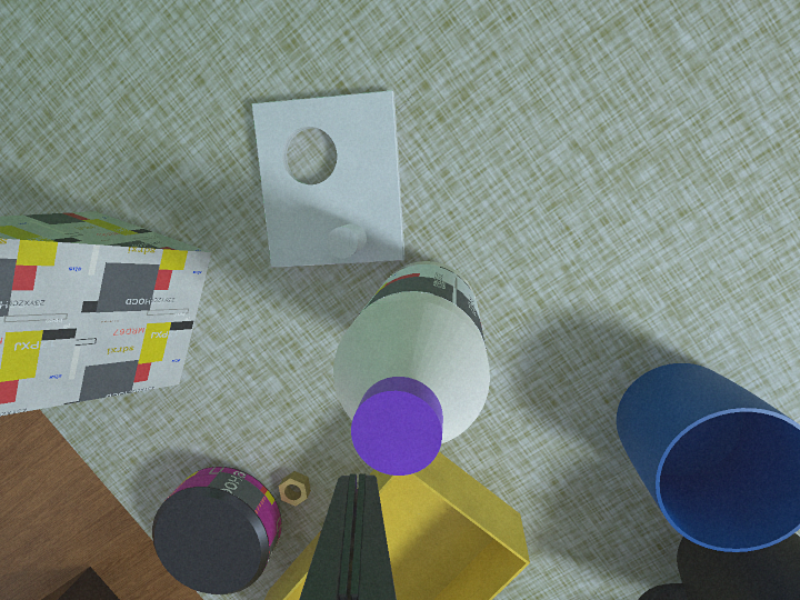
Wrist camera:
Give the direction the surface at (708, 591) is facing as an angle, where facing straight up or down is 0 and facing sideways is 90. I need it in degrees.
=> 85
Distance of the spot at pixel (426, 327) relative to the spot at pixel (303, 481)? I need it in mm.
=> 217
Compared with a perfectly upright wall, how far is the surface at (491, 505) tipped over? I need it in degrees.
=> 0
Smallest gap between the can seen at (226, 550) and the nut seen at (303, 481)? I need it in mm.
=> 8
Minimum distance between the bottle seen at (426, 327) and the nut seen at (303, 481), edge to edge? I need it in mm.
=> 118
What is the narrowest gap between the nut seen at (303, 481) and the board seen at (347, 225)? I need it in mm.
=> 151
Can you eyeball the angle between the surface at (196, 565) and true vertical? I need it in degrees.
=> 90
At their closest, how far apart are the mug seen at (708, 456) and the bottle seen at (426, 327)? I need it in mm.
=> 104
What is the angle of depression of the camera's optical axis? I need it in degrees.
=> 77
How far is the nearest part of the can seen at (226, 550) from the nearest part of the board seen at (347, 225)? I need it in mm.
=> 153
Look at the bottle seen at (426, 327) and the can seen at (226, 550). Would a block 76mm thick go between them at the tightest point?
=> Yes.
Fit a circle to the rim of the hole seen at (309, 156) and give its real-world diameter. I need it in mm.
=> 35
